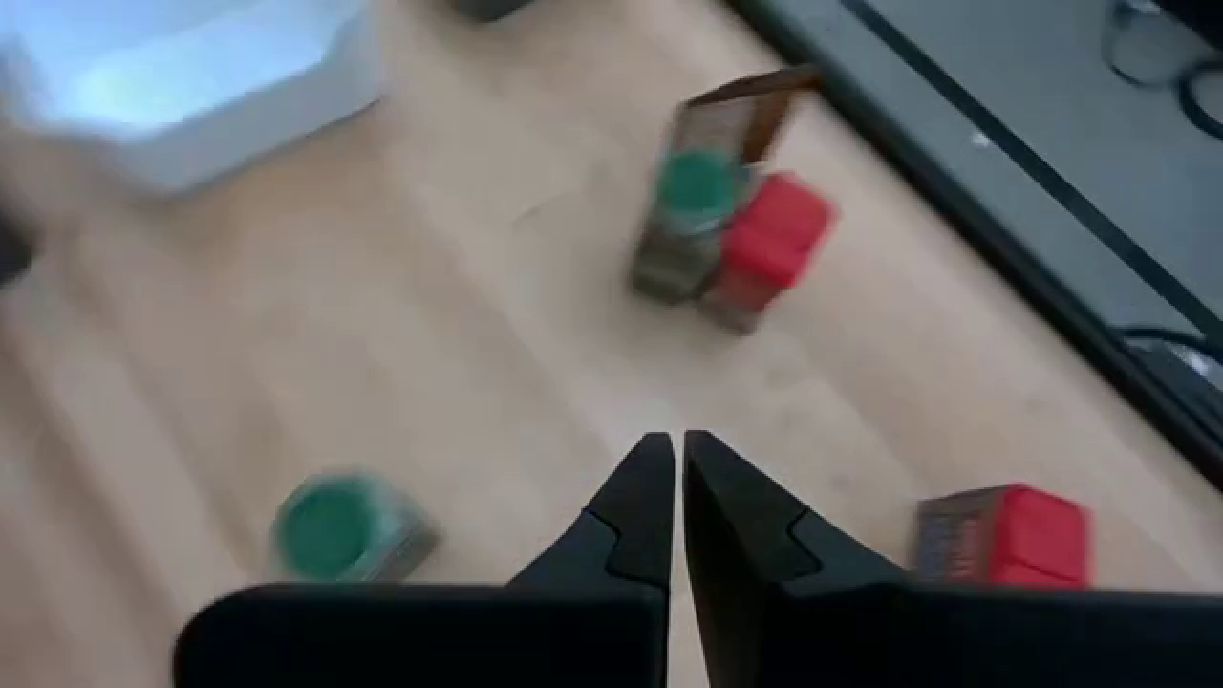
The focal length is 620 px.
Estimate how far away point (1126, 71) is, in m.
1.715
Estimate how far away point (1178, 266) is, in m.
1.545
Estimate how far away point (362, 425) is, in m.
0.365
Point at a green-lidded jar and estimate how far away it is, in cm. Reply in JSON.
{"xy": [702, 174], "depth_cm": 32.0}
